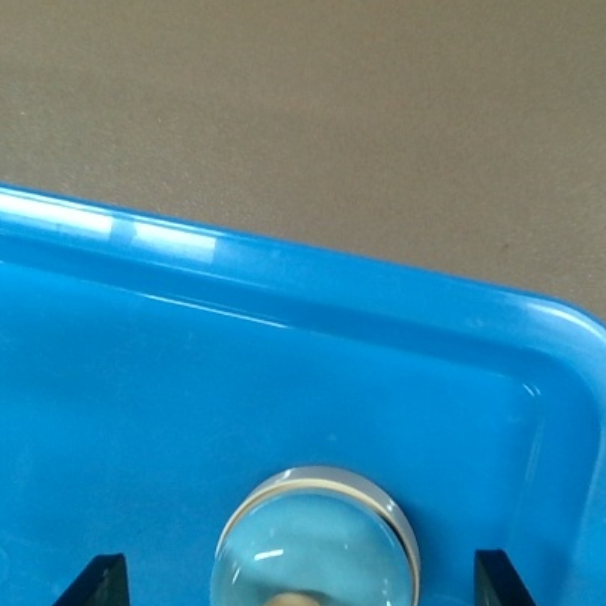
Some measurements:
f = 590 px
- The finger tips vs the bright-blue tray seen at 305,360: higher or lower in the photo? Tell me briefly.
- In the photo, the finger tips appear lower than the bright-blue tray seen at 305,360.
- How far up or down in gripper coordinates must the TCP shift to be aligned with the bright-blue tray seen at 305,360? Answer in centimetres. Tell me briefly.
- Go 5.3 centimetres up.
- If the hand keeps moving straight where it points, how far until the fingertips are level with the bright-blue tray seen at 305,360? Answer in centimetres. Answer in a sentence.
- The bright-blue tray seen at 305,360 lies ahead of the gripper tips, along the gripper axis, by 3.1 centimetres.
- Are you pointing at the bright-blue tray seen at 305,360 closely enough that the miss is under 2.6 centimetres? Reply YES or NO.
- NO.
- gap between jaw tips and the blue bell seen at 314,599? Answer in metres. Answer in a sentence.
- The Euclidean distance from the gripper fingertips to the blue bell seen at 314,599 is 0.014 metres.
